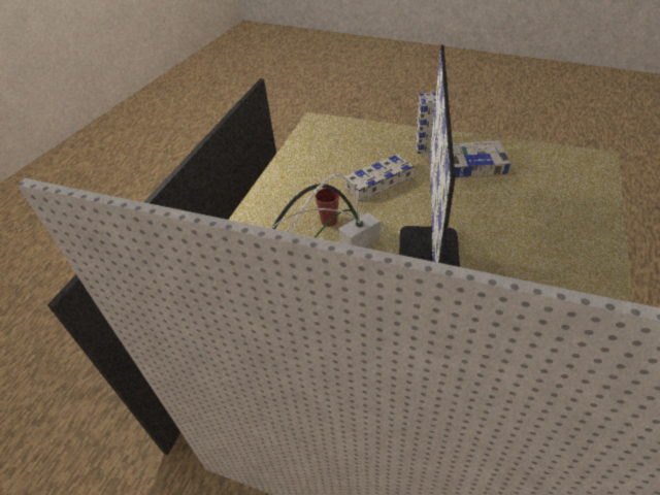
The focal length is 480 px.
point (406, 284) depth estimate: 2.2 feet
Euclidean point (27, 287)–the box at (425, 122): 7.2 feet
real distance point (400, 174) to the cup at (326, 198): 0.9 feet
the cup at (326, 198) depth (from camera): 4.9 feet
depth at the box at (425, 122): 5.4 feet
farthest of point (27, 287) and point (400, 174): point (27, 287)
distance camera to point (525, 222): 4.8 feet
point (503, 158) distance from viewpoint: 5.3 feet
